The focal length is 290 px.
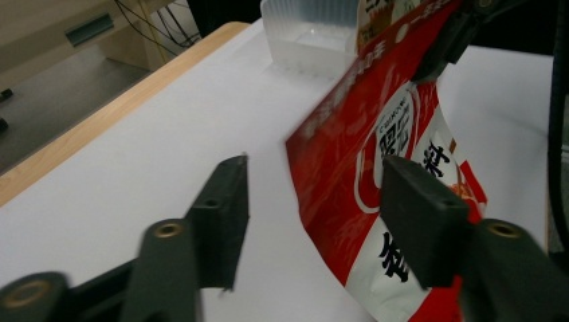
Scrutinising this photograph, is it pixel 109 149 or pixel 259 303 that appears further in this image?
pixel 109 149

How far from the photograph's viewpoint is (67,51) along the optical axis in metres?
1.210

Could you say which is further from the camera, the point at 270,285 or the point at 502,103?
the point at 502,103

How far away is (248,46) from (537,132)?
0.434 m

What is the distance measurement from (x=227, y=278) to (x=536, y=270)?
6.7cm

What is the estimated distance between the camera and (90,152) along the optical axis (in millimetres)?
370

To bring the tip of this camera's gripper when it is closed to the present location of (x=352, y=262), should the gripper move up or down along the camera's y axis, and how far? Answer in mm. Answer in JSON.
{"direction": "down", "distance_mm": 47}

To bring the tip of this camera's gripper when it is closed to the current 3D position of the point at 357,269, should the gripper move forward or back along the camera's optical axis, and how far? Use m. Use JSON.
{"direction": "forward", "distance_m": 0.044}

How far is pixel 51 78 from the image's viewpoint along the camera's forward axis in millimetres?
1729

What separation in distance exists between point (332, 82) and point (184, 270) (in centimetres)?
40.2

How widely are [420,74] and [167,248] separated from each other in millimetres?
155

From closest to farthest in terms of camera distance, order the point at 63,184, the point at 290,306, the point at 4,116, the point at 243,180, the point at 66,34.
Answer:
the point at 243,180
the point at 290,306
the point at 63,184
the point at 66,34
the point at 4,116

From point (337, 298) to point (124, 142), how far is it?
0.319 m

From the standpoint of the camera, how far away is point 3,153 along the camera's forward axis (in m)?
1.318

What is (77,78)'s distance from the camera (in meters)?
1.706

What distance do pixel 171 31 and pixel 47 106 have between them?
0.780 meters

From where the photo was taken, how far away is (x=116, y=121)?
439 mm

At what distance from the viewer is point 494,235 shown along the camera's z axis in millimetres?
61

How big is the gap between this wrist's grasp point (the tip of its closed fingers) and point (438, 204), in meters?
0.052

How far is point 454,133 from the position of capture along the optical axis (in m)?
0.333

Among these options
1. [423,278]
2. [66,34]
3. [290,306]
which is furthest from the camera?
[66,34]

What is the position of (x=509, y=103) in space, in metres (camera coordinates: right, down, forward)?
(0.276, -0.070, 0.356)

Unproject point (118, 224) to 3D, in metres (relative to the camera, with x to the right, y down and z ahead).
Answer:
(-0.169, 0.065, 0.294)

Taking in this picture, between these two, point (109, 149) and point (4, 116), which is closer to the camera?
point (109, 149)

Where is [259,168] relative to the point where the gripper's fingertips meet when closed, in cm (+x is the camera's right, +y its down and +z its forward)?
(-3.8, 0.1, 21.2)

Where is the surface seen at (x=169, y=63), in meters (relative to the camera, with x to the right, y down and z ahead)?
(-0.216, -0.183, 0.545)

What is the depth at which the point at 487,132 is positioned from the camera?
0.329 meters
